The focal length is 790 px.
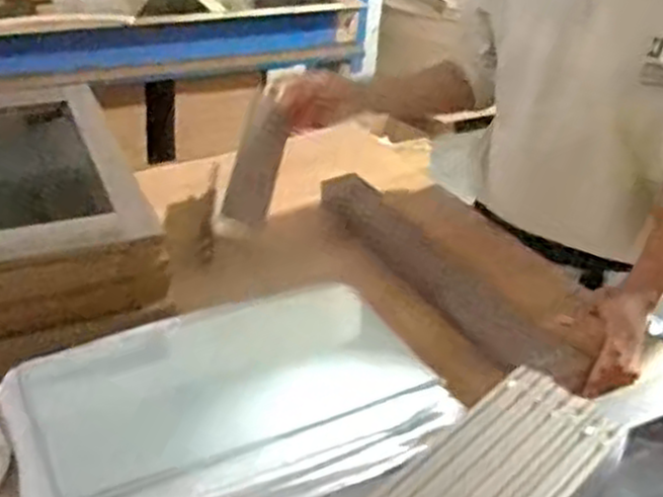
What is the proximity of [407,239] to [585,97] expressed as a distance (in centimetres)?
30.5

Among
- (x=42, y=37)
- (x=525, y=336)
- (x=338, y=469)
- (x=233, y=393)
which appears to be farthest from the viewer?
(x=42, y=37)

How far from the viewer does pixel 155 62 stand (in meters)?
2.50

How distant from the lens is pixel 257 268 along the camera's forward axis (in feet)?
3.74

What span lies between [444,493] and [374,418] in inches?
7.93

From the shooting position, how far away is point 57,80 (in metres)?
2.34

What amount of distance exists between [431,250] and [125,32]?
1.62 meters

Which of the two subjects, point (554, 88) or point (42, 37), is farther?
point (42, 37)

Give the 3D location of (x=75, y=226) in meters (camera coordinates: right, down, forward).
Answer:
(-0.311, -0.027, 0.934)

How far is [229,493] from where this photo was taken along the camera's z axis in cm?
75.1

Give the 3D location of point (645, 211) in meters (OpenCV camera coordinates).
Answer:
(0.416, -0.052, 1.099)

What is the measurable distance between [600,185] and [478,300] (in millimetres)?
230

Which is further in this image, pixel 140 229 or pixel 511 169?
pixel 511 169

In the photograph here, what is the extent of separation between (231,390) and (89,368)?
6.75 inches

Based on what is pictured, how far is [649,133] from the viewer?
3.509ft

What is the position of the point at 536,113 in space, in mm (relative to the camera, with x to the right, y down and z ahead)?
(285, -190, 1127)

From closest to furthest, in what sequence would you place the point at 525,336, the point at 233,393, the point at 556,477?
the point at 556,477
the point at 233,393
the point at 525,336

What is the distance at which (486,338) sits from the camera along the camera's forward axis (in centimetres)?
102.8

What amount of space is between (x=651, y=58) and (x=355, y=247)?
0.46 m

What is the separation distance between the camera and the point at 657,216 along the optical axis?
1095 mm

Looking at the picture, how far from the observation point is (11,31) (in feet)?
7.36

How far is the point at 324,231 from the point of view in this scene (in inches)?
45.46

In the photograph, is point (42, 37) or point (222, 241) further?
point (42, 37)
